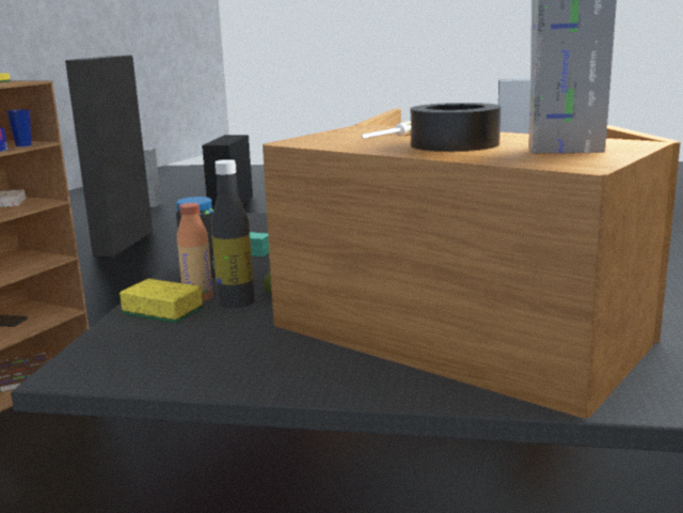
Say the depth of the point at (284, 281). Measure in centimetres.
105.2
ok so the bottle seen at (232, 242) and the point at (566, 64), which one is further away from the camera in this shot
bottle seen at (232, 242)
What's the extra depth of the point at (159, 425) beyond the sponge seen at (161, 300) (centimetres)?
96.1
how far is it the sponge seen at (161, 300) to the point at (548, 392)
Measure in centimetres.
58.6
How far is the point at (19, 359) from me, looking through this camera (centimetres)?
246.9
